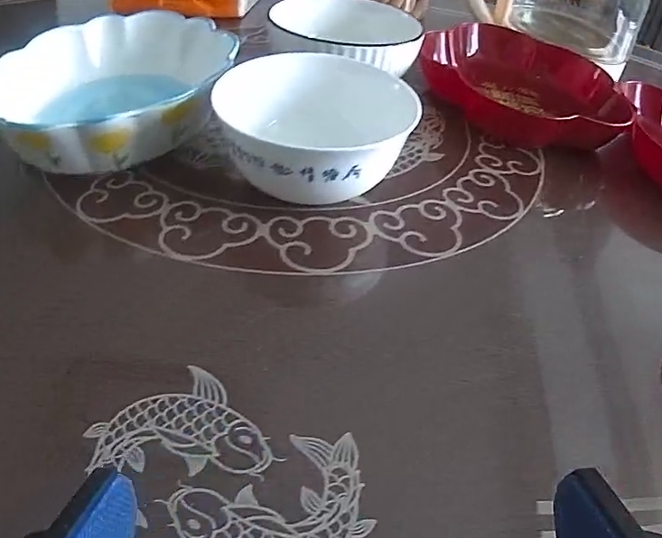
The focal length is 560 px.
Is pixel (x=519, y=391) at less than 60 centimeters from the camera? Answer: yep
Is pixel (x=284, y=78) at less than 20 centimeters from the camera? Answer: nope
Is pixel (x=190, y=145) at less than 20 centimeters from the camera? Answer: nope
Is pixel (x=388, y=397) at less than 17 centimeters from the camera? Answer: nope
Is pixel (x=471, y=259) at less than 70 centimeters from the camera? Answer: yep
Is pixel (x=610, y=430) at less than 30 centimeters from the camera? Answer: yep
What's the camera depth reading for pixel (x=386, y=426), in cm? Roughly is fine. Answer: 22
